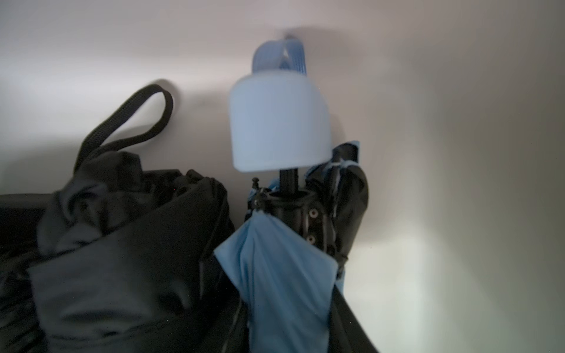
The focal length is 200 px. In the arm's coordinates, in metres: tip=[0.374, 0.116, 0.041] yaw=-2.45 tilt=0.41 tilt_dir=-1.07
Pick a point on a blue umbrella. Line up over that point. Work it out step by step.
Blue umbrella: at (275, 274)
Going straight down, the gripper lands at: (284, 287)
Error right in the picture: about -0.005 m
Error up in the picture: about 0.020 m
Picture right, in the arm's axes = (cos(yaw), sin(yaw)) = (cos(-2.45), sin(-2.45)) = (-0.770, -0.638)
Picture up, in the arm's axes = (-sin(yaw), cos(yaw)) = (0.638, -0.770)
Move = error right * picture right + error up * picture up = -0.005 * (-0.770, -0.638) + 0.020 * (0.638, -0.770) = (0.017, -0.012) m
New position = tip + move = (0.374, 0.116) + (0.017, -0.012) = (0.391, 0.104) m
Length of the move = sqrt(0.017^2 + (-0.012)^2) = 0.021 m
Lined up before moving (within 0.02 m)? 0.021 >= 0.02, so no
